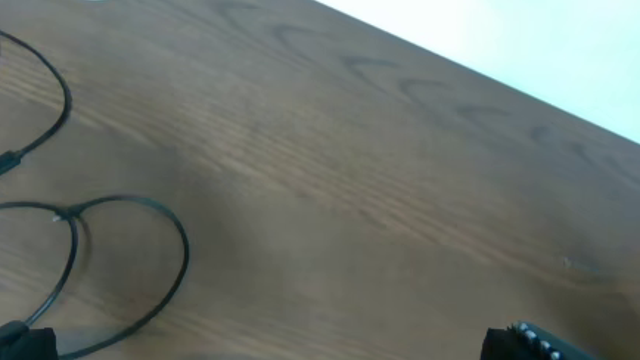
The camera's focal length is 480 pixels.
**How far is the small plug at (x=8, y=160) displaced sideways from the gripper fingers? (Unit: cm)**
24.8cm to the left

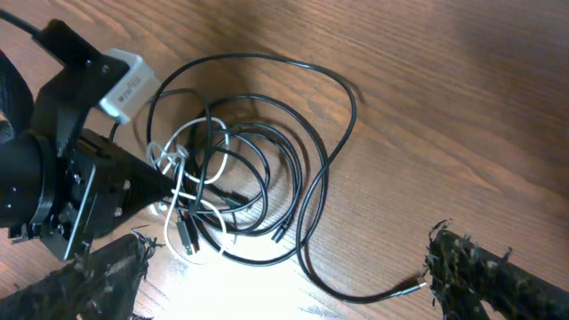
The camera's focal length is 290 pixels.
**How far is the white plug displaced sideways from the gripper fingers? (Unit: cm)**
9.7cm to the left

